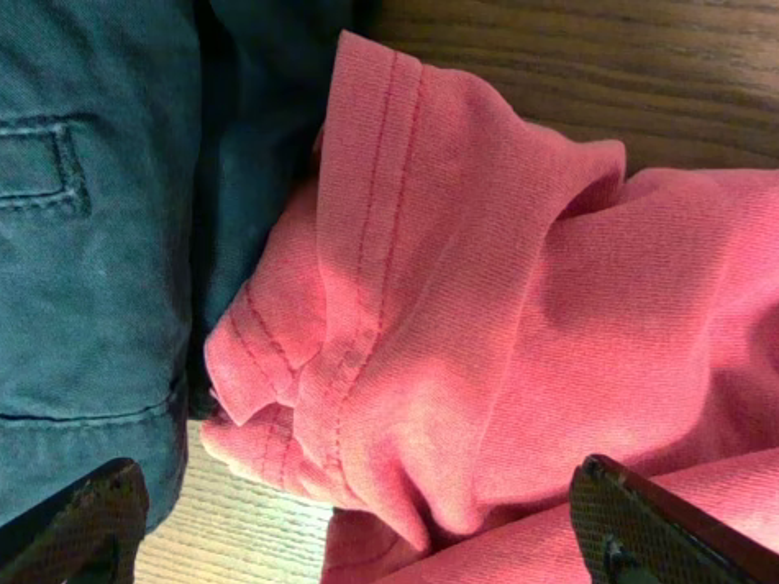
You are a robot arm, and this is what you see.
To be in line with the garment seen at column 15, row 105, the fingertips should slide 5.6cm left.
The approach depth from the fingertips to the garment seen at column 15, row 105 is about 2.0cm.
Relative to where the jaws point in the wrist view, the garment seen at column 15, row 105 is 6.2cm up.
